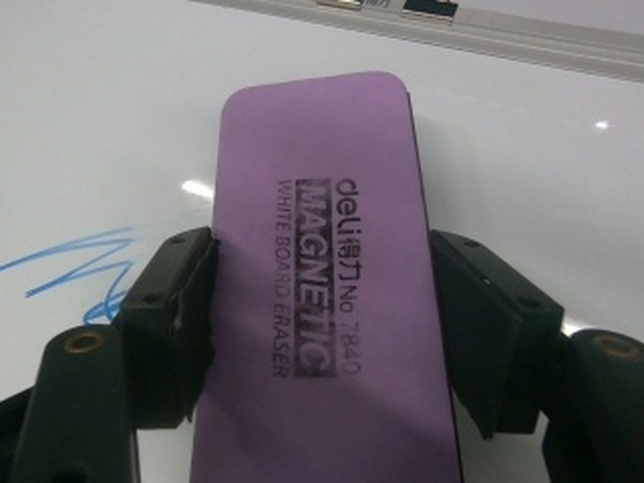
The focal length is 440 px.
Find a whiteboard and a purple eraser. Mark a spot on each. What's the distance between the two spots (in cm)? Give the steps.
Whiteboard: pixel (35, 111), depth ~ 17.5 cm
Purple eraser: pixel (325, 409), depth ~ 7.5 cm
Difference in the image plane ~ 13.3 cm
Depth difference = 17.5 - 7.5 = 10.0 cm
Distance = sqrt(difference in the image plane**2 + depth difference**2) = sqrt(13.3**2 + 10.0**2) = 16.6 cm
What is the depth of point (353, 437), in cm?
7.3
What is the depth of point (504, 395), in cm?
6.8
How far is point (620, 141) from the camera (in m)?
0.125
